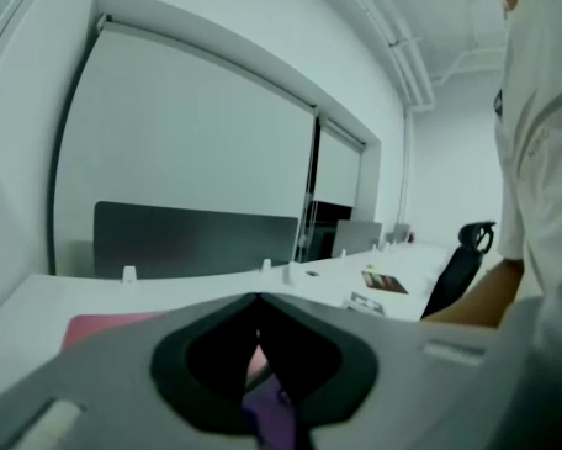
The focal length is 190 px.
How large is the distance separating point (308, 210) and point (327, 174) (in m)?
0.375

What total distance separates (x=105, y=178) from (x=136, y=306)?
1.610 feet

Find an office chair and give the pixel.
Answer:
(468,255)

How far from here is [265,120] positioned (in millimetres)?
942

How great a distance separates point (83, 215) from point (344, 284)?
3.703 feet

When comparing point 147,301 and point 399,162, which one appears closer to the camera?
point 147,301

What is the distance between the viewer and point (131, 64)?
436 millimetres

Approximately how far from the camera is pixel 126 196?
22.21 inches

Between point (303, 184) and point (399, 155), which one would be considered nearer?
point (303, 184)

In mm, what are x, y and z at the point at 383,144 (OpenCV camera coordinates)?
(1110, -810, 1777)

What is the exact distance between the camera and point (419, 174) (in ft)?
8.194

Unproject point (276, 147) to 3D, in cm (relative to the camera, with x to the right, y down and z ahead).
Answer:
(-1.7, -45.2, 102.9)

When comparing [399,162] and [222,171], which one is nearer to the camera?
[222,171]

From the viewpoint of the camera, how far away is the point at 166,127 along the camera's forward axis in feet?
2.009

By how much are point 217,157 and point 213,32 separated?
23.70 inches

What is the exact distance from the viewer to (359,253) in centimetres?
149.7

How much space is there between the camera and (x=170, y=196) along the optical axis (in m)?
0.687

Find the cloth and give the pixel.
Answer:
(271,427)

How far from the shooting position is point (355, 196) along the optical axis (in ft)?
6.236
